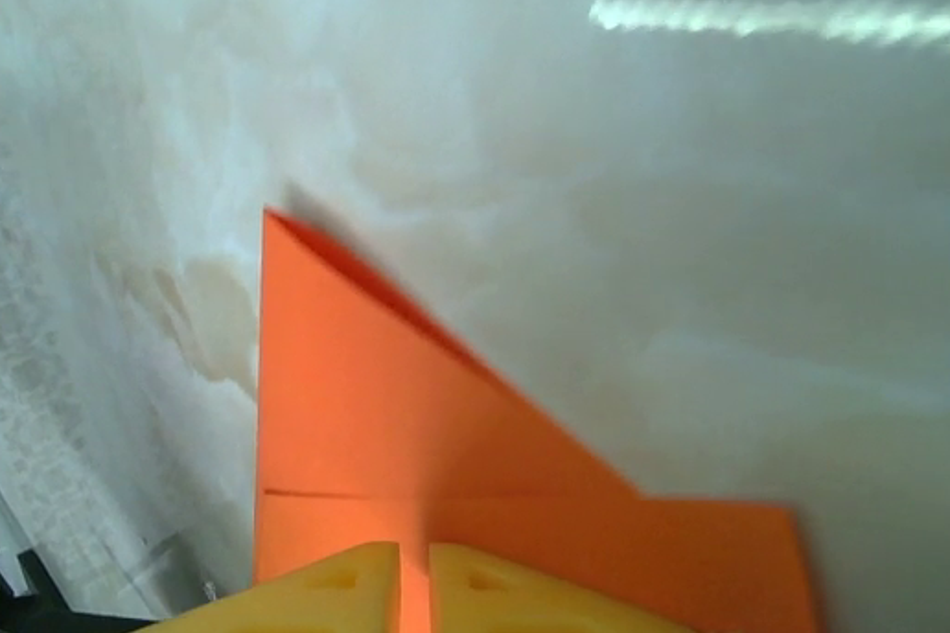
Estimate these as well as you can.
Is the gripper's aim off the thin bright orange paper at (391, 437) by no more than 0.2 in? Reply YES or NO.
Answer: NO
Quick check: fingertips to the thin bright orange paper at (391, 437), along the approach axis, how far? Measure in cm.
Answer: 1.0 cm.
